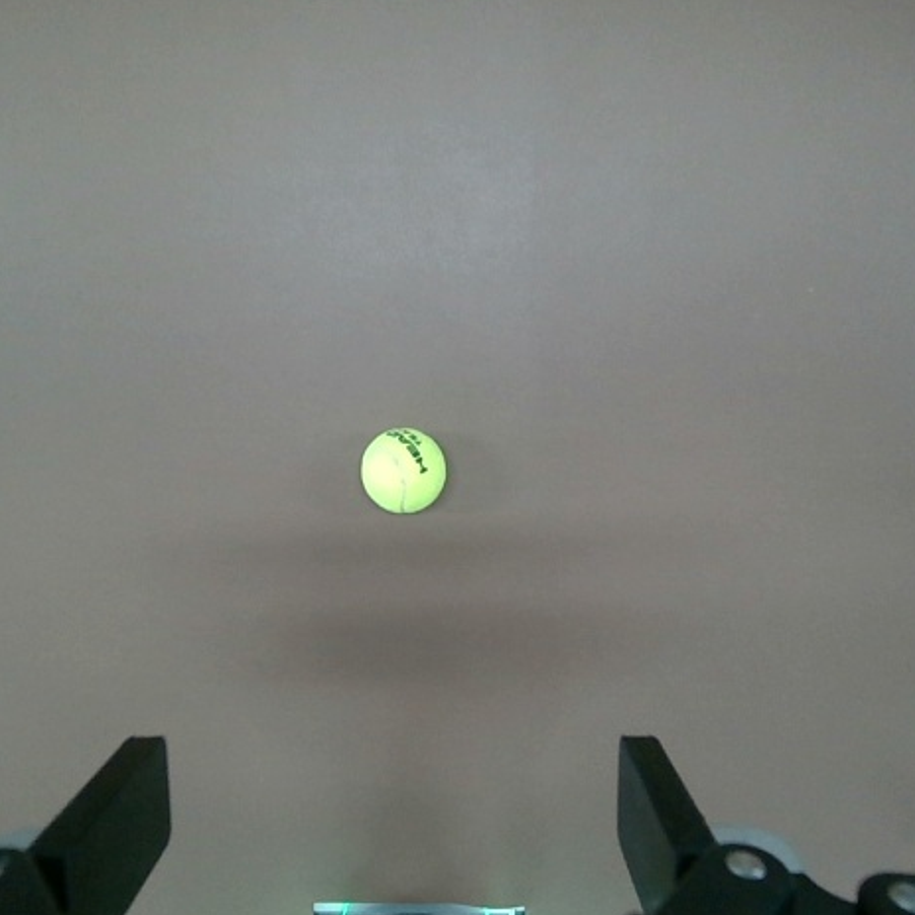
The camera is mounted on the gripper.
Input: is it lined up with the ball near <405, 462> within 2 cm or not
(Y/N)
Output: N
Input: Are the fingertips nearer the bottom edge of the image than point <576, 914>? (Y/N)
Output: N
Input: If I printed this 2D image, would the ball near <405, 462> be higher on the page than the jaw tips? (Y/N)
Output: Y
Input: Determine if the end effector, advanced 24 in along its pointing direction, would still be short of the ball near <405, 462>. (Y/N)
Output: N
